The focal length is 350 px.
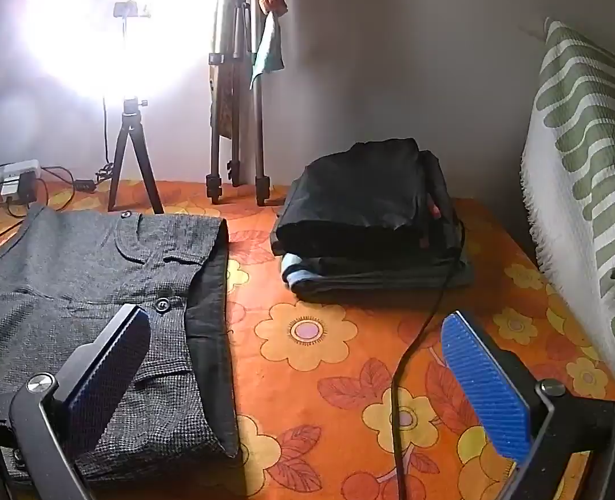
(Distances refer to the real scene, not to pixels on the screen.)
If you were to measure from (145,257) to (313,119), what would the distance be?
1.242 feet

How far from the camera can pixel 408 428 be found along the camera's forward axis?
26.9 centimetres

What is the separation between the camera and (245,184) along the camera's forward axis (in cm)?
67.1

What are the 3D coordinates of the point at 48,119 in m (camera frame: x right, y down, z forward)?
(-0.562, -0.265, 0.569)

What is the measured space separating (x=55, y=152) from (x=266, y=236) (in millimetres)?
542

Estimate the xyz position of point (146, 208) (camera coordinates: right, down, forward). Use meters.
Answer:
(-0.283, -0.068, 0.569)

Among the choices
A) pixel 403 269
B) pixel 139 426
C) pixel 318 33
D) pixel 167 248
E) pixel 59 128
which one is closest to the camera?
pixel 139 426

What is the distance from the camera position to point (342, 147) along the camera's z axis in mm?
632

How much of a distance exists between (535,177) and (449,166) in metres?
0.181

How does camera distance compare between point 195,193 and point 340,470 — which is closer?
point 340,470

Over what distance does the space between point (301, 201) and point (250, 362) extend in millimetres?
195

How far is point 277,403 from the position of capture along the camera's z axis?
0.288m

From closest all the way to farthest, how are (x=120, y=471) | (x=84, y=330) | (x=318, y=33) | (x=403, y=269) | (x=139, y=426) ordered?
(x=120, y=471)
(x=139, y=426)
(x=84, y=330)
(x=403, y=269)
(x=318, y=33)

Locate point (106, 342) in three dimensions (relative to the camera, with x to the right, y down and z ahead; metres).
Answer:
(-0.054, 0.027, 0.083)

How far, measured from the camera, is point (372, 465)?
240mm

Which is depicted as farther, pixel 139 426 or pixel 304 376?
pixel 304 376

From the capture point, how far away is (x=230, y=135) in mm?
603

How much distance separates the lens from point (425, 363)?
1.088 feet

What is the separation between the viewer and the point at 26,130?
0.578 metres

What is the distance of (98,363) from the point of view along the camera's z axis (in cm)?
7.6

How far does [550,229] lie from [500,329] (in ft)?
0.801

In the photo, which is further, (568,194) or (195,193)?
(195,193)

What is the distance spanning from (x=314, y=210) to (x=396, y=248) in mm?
102
